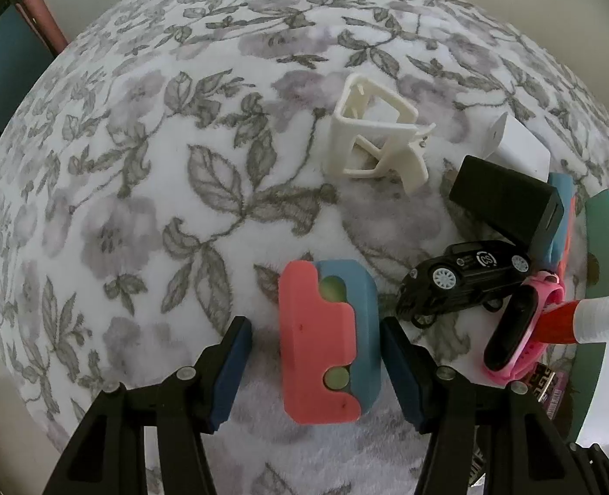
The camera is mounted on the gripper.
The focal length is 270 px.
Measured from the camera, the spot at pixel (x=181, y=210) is 141 millimeters away.
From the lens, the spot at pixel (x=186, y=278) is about 131 millimeters away.
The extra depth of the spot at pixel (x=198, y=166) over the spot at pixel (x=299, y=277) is 37 millimeters.
